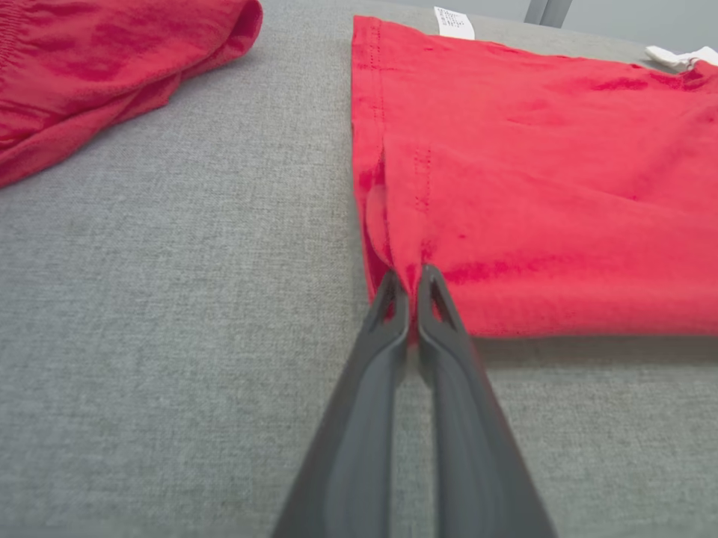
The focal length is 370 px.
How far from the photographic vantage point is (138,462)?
10.8 centimetres

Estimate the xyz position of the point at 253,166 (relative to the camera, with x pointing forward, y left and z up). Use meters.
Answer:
(0.168, 0.047, 0.047)

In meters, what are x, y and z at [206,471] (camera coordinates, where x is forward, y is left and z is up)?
(0.108, 0.043, -0.058)

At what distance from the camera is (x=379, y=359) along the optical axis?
73 mm

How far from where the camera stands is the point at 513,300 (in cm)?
12.0

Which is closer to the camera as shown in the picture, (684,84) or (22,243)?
(22,243)

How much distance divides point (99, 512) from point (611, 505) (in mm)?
150

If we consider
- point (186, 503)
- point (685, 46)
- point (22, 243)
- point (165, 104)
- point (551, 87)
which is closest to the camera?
point (186, 503)

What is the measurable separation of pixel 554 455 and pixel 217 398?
10.8cm

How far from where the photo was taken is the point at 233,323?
12.8 centimetres

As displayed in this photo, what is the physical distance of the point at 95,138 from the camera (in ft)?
0.571

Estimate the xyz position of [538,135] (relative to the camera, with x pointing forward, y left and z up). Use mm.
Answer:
(192, -101, 75)

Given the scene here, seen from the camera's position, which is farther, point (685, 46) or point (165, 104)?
point (685, 46)

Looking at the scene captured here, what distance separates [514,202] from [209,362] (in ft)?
0.413

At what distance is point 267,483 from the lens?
0.351 ft

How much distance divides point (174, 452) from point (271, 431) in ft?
0.089

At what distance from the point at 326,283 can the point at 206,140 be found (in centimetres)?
9.7

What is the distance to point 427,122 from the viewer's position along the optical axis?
0.196 m

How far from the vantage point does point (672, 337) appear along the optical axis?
13.0 cm

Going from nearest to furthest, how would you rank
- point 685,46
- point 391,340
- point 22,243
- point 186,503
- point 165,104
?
point 391,340 < point 186,503 < point 22,243 < point 165,104 < point 685,46

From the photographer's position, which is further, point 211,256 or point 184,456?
point 211,256

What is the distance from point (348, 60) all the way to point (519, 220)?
16.5 cm

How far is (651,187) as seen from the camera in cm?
17.4
